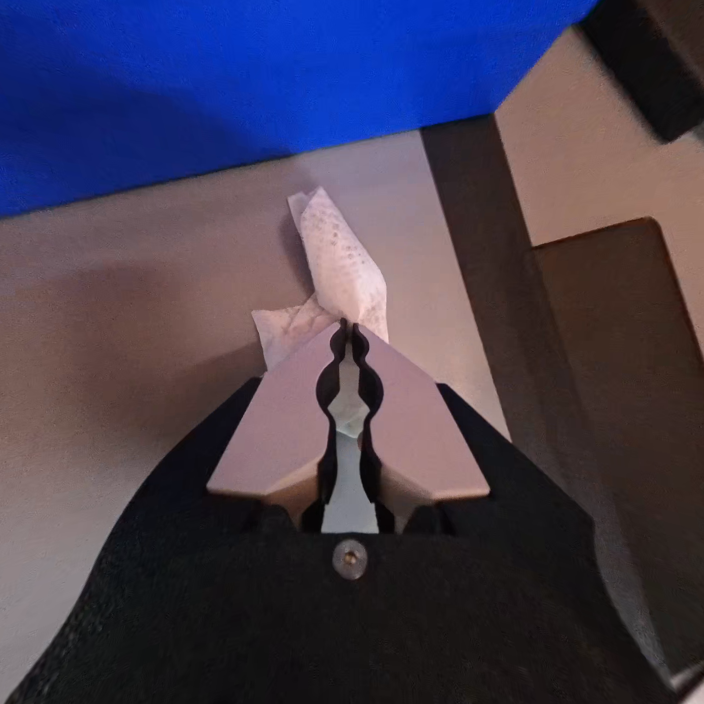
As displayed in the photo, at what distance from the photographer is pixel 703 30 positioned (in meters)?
0.162

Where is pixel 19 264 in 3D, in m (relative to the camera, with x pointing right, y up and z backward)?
(-0.154, 0.041, -0.137)

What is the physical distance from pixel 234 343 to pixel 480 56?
167 mm

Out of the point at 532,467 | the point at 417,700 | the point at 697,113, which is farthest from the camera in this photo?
the point at 697,113

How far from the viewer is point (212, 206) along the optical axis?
150 millimetres

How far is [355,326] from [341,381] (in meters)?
0.034

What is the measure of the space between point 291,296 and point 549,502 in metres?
0.131

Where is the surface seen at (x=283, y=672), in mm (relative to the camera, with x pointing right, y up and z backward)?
(-9, -42, -38)

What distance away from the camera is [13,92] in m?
0.085

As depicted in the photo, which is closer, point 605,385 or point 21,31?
point 21,31

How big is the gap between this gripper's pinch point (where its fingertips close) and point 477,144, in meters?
0.130

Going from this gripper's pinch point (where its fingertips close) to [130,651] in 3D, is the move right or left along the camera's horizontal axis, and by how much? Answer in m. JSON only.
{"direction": "left", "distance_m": 0.030}

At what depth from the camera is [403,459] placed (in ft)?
0.232

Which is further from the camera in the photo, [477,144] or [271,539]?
[477,144]

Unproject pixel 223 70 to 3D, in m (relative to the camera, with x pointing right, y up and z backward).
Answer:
(-0.042, 0.093, -0.097)

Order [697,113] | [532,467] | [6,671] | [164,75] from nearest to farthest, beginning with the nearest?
[532,467], [164,75], [6,671], [697,113]

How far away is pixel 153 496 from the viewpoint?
0.205 feet

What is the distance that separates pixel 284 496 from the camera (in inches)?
2.56

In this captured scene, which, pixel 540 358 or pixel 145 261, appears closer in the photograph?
pixel 145 261

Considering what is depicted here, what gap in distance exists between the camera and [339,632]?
1.65 inches

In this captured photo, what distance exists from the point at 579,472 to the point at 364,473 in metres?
0.155

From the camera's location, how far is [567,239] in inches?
6.89

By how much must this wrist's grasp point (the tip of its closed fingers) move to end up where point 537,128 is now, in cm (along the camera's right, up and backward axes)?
(11.1, 12.0, -2.4)

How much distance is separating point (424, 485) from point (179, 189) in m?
0.173

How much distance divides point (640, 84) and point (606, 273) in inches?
4.61

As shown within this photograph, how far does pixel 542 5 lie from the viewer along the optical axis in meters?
0.109

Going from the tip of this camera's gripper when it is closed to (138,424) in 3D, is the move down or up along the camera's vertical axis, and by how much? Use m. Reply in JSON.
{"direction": "down", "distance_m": 0.049}
